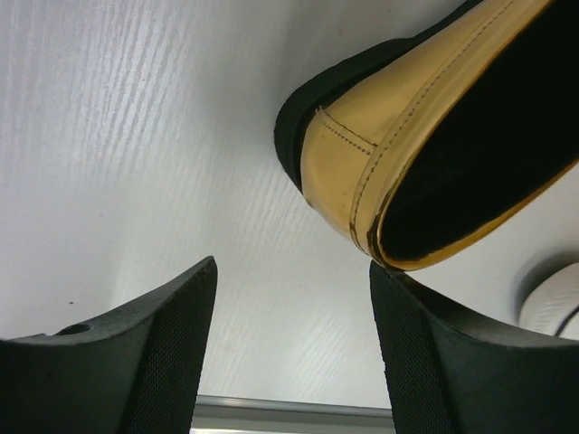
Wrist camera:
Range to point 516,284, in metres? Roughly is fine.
approximately 0.29 metres
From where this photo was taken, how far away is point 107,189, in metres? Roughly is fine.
approximately 0.19 metres
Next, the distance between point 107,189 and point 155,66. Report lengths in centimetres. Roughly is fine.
approximately 7 centimetres
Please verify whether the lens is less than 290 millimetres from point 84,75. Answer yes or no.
yes
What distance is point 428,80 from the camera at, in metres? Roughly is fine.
approximately 0.12 metres
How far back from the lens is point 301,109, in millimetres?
approximately 169 millimetres
